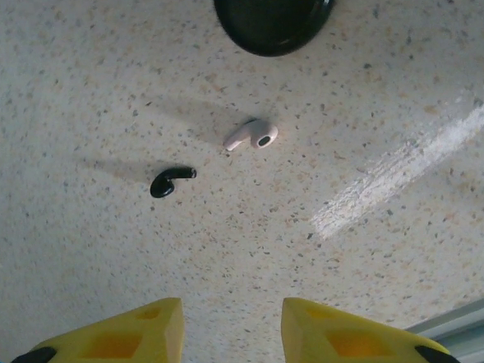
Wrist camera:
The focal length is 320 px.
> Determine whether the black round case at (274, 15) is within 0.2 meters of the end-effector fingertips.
yes
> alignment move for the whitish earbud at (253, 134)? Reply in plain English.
I'd say 0.012 meters to the right and 0.027 meters up.
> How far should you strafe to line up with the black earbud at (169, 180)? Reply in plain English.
Around 0.039 meters to the left.
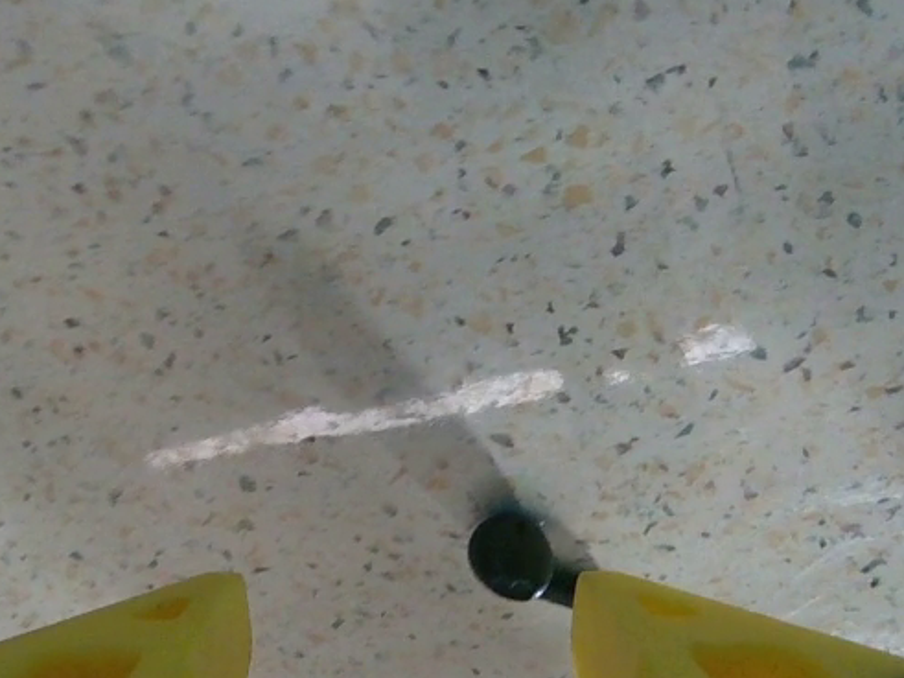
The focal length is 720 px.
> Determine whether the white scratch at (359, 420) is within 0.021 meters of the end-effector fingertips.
no
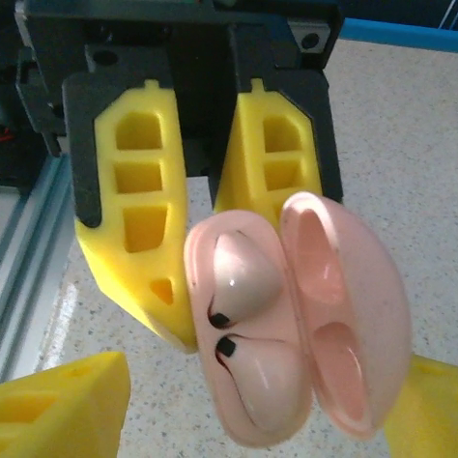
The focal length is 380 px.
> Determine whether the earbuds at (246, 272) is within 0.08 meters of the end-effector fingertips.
yes
